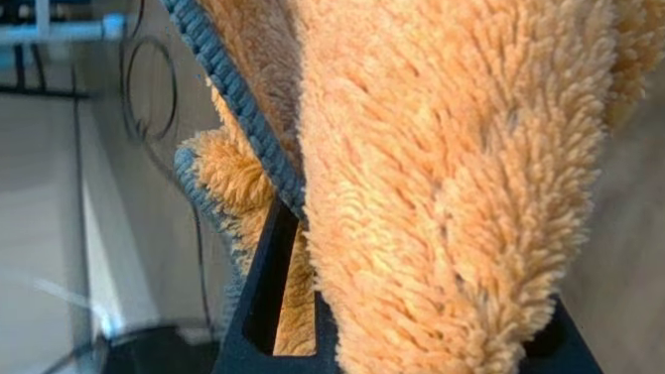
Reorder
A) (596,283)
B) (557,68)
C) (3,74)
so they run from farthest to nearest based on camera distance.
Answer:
(3,74)
(596,283)
(557,68)

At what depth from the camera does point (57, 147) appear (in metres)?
2.078

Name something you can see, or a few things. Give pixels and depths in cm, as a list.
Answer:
- cloth (446, 117): 6.5 cm

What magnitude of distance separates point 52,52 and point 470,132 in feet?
6.498

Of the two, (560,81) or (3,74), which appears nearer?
(560,81)

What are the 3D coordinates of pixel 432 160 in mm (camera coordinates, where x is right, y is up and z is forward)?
(10, 3, 64)

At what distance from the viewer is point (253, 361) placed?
0.079 meters

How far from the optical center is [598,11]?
0.217 ft

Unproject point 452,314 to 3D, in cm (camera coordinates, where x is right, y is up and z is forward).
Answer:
(1.2, -1.3, 6.4)

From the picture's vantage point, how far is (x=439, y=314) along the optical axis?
6.4 cm

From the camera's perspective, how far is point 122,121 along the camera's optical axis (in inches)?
55.42

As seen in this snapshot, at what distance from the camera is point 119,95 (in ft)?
4.589

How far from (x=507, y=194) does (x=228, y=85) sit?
0.043 meters

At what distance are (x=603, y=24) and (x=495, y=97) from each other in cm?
1.5

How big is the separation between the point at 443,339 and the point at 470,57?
2.8 centimetres

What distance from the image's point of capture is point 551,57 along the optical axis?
0.064 meters

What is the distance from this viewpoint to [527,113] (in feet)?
0.209

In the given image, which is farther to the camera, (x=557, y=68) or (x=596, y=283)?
(x=596, y=283)
